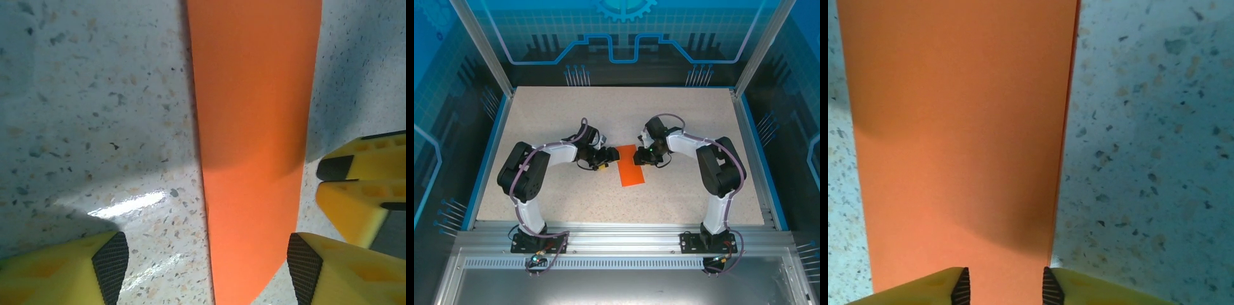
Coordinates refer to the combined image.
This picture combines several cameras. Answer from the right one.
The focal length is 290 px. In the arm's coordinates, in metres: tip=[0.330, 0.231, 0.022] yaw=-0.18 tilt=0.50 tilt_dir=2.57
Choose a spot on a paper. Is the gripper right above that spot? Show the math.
Paper: pixel (958, 128)
Spot straight below the gripper: (1023, 259)
Gap right in the picture ≈ -0.026 m
Gap up in the picture ≈ 0.046 m
Picture right, in the arm's axes = (cos(yaw), sin(yaw)) = (cos(-0.18), sin(-0.18)) = (0.984, -0.179)
Picture up, in the arm's axes = (-sin(yaw), cos(yaw)) = (0.179, 0.984)
Move = gap right × picture right + gap up × picture up = -0.026 × (0.984, -0.179) + 0.046 × (0.179, 0.984) = (-0.017, 0.050) m
New position = tip + move = (0.330, 0.231) + (-0.017, 0.050) = (0.313, 0.281) m
Length of the move = √((-0.017)² + 0.050²) = 0.053 m
Lined up (within 0.02 m)? 0.053 ≥ 0.02, so no
